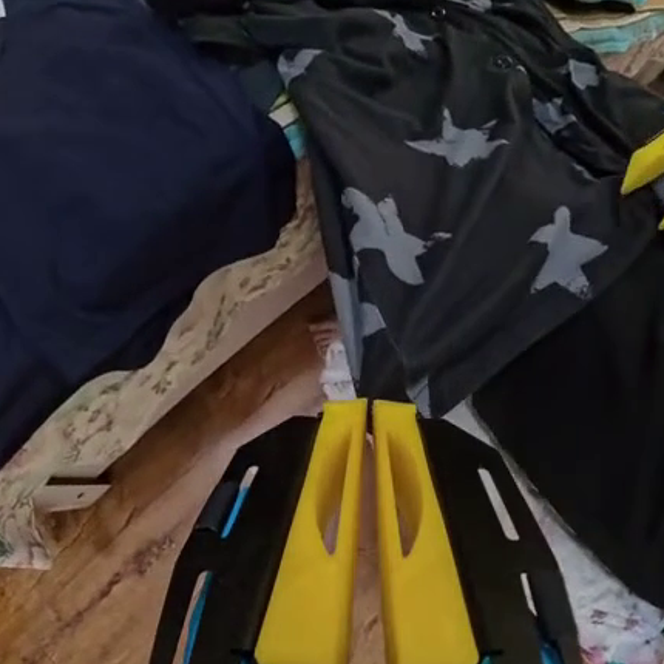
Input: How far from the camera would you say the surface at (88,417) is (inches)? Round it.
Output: 18 in
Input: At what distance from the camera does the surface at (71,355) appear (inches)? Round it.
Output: 13 in
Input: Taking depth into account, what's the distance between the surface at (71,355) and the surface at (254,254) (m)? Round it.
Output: 0.18 m
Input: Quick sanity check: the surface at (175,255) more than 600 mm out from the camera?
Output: No
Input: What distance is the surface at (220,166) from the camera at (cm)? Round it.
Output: 35 cm
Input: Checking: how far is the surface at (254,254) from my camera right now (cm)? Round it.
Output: 41 cm
